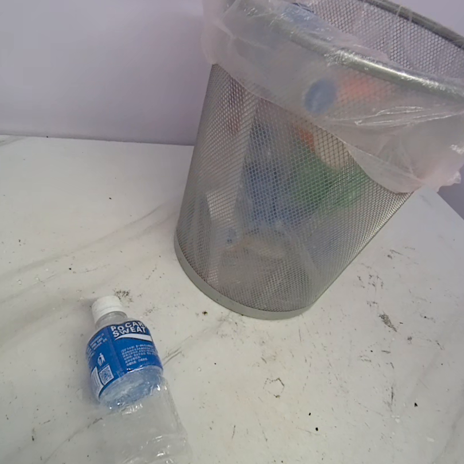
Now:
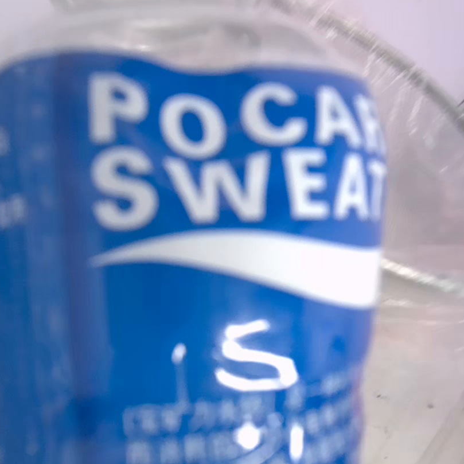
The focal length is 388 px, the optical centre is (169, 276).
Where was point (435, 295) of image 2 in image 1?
[438, 93]
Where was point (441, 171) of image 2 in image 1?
[438, 74]
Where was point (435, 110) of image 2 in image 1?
[423, 32]
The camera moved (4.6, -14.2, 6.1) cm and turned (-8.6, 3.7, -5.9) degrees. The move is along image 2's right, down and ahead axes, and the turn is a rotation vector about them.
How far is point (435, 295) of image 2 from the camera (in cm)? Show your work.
In image 1: (438, 93)
Lens distortion: small, but non-square pixels can throw off triangulation
Depth by eye: about 18.8 cm
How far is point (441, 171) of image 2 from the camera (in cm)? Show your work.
In image 1: (438, 74)
Lens distortion: small, but non-square pixels can throw off triangulation
Depth by eye: about 32.0 cm
